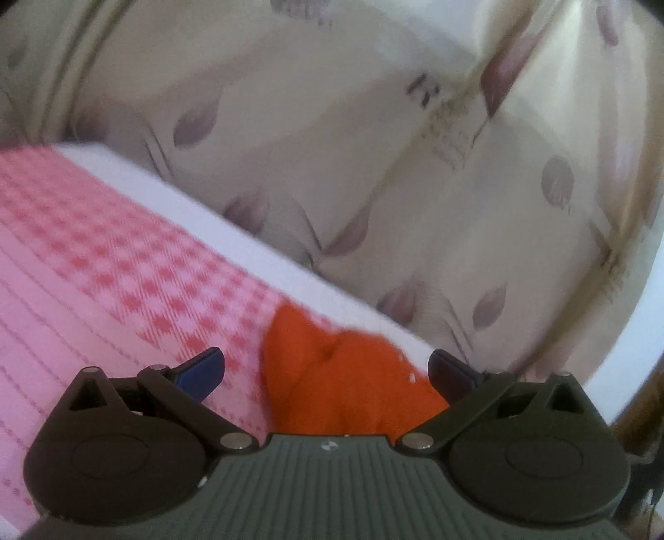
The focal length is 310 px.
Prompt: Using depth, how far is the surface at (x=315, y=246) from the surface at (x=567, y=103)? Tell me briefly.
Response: 46.4cm

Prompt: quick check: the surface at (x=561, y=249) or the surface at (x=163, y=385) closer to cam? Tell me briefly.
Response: The surface at (x=163, y=385), I think.

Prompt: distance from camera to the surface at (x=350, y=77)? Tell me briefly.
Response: About 33.2cm.

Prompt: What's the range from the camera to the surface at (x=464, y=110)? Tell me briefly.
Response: 32.8cm, roughly.

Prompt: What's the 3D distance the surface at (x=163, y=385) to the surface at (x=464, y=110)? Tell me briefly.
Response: 41.4cm or so.

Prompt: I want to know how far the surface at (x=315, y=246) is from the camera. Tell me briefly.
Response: The surface at (x=315, y=246) sits about 40.4cm away.

